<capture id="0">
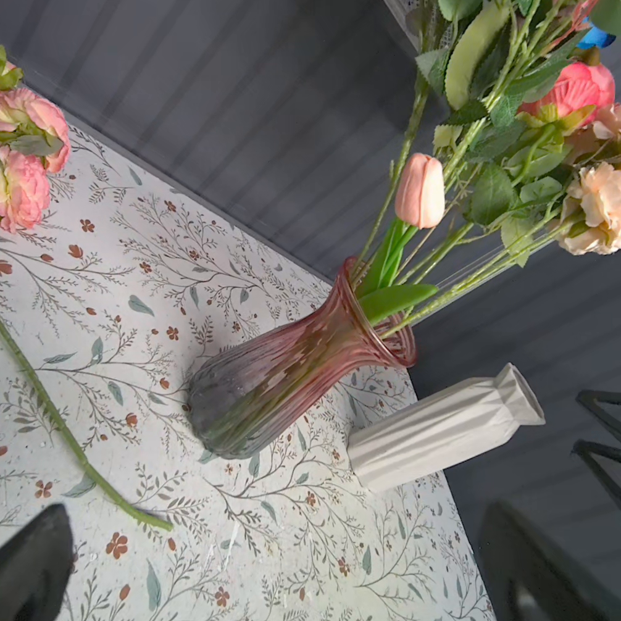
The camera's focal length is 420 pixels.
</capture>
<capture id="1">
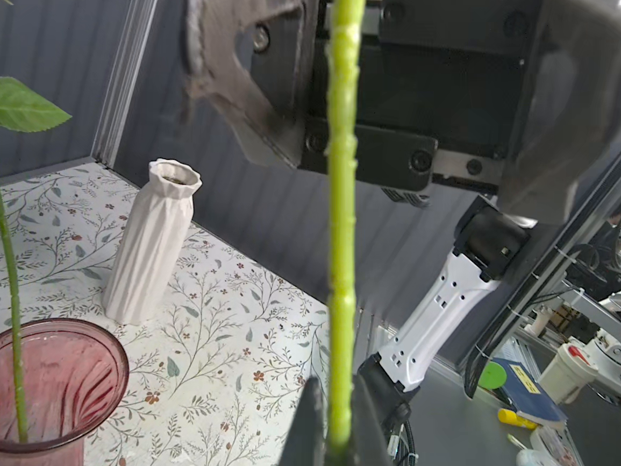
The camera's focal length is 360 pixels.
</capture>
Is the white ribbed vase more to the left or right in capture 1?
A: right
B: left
B

